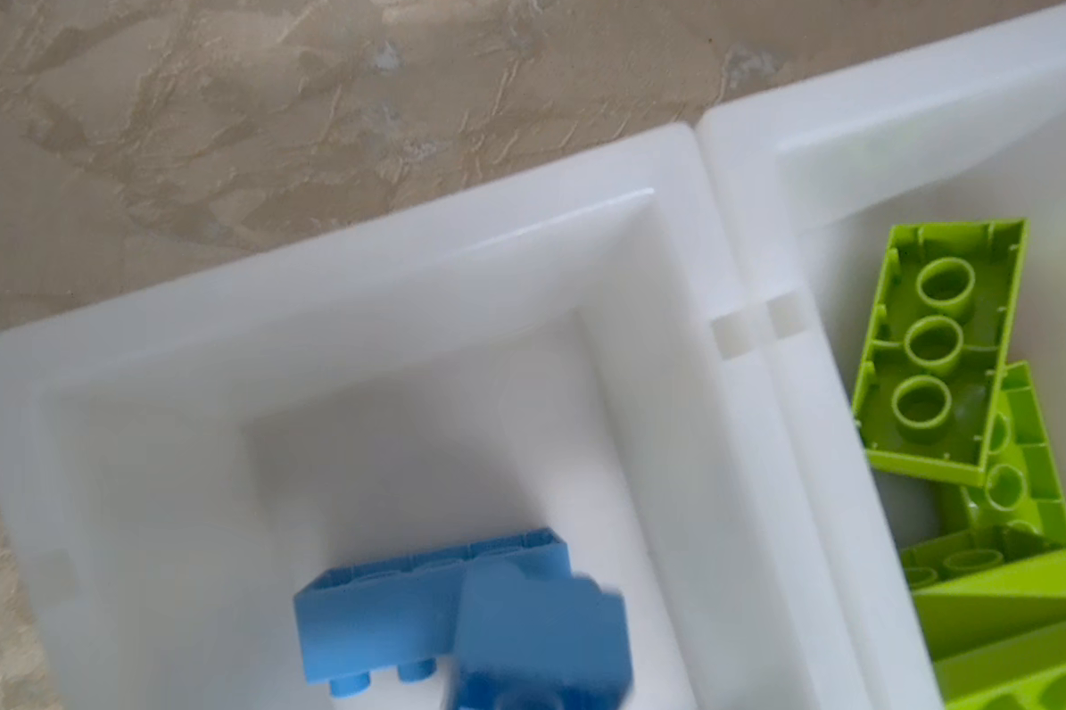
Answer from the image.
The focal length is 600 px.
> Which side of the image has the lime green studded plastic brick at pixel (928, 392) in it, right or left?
right
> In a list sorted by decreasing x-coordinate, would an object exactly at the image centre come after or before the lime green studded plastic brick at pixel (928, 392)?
after
